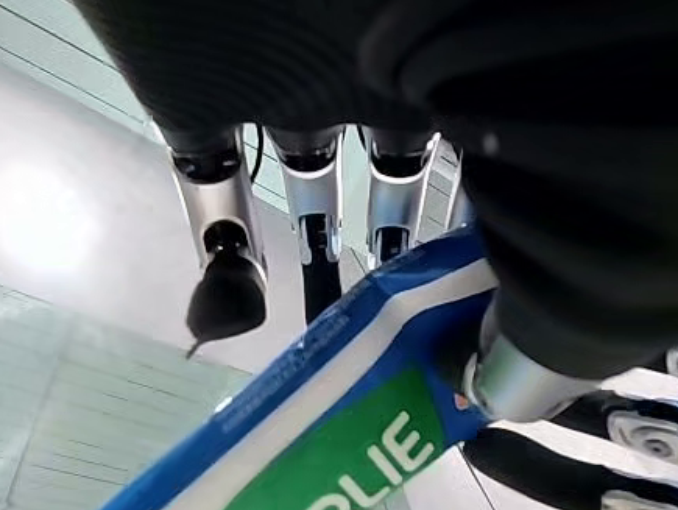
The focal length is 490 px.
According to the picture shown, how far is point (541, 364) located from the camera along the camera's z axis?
0.073 m

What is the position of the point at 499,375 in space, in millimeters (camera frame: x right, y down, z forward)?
(28, 21, 82)

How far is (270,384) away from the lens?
102 mm

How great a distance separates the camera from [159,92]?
0.083 m

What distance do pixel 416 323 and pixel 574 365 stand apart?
3.4 centimetres

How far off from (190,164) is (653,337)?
9.6 cm

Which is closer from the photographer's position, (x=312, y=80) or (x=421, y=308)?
(x=312, y=80)

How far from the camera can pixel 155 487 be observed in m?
0.095

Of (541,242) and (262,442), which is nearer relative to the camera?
(541,242)

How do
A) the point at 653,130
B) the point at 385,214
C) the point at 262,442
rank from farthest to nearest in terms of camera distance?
the point at 385,214
the point at 262,442
the point at 653,130

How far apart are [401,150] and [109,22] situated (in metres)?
0.077

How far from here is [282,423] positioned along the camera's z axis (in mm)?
96

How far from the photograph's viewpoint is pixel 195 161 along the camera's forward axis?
0.371 feet

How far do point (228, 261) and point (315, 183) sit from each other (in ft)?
0.156

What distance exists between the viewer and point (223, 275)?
0.118 m

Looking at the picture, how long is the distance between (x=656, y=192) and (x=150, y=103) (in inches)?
3.00

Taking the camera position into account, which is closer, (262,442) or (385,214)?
(262,442)

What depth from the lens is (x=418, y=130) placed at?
97mm

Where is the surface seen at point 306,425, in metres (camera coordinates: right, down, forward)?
(-0.007, 0.034, 0.096)

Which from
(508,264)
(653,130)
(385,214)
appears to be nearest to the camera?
(653,130)

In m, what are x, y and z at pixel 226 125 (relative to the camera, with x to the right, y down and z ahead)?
(-0.019, -0.022, 0.089)

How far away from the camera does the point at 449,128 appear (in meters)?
0.065

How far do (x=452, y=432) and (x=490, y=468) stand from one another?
0.065ft
